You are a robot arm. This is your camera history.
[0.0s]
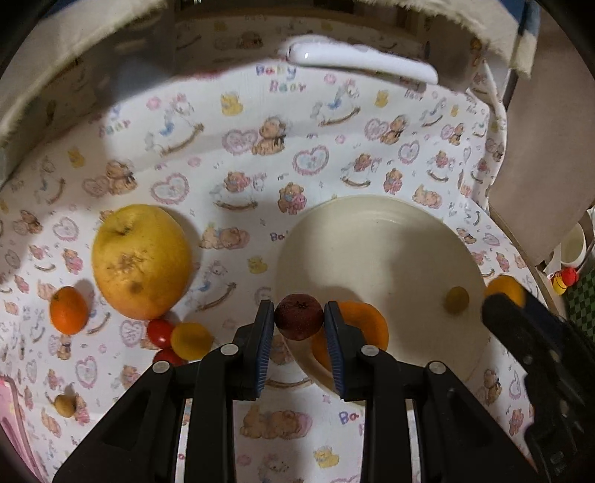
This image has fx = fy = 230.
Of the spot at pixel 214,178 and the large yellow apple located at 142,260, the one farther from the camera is the spot at pixel 214,178.
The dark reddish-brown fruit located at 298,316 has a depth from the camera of 12 centimetres.
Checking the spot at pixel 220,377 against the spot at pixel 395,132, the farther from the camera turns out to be the spot at pixel 395,132.
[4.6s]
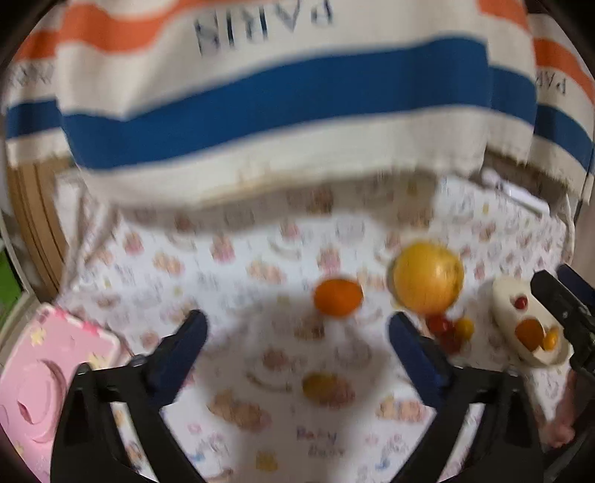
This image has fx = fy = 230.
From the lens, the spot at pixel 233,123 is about 16 centimetres away.
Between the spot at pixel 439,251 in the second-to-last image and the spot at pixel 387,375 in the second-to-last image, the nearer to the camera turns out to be the spot at pixel 387,375 in the second-to-last image.
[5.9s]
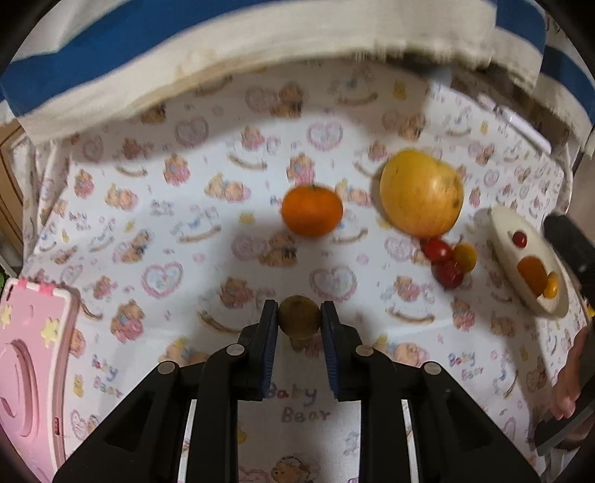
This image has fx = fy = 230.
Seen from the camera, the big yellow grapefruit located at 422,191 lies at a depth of 16 centimetres.
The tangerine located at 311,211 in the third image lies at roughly 17 centimetres from the camera.
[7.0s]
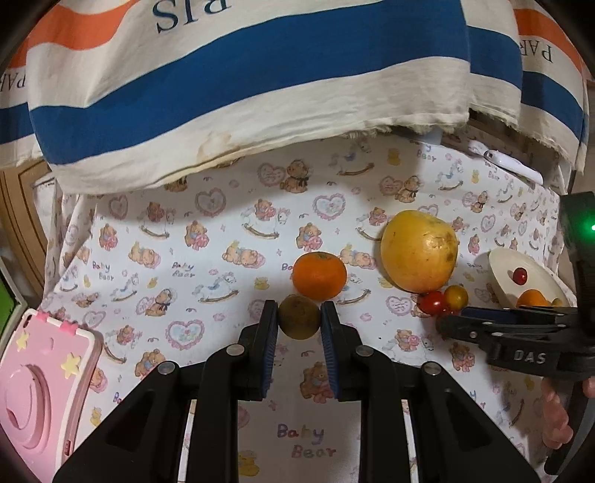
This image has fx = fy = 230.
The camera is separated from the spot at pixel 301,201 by 24 centimetres.
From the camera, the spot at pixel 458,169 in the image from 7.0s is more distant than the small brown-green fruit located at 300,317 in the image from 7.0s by 11 centimetres.
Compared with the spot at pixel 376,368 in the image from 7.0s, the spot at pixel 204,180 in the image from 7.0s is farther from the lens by 16 centimetres.
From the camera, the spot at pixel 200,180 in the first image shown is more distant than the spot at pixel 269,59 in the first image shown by 5 centimetres.
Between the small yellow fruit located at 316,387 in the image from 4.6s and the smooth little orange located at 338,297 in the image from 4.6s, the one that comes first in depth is the small yellow fruit.
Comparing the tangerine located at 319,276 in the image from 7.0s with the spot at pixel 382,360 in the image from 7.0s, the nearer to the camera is the spot at pixel 382,360 in the image from 7.0s.
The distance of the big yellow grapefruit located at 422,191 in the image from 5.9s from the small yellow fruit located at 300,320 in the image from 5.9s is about 14 centimetres.
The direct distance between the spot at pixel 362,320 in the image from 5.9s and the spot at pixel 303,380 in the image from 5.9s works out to 6 centimetres.
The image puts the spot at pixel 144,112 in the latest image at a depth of 13 centimetres.
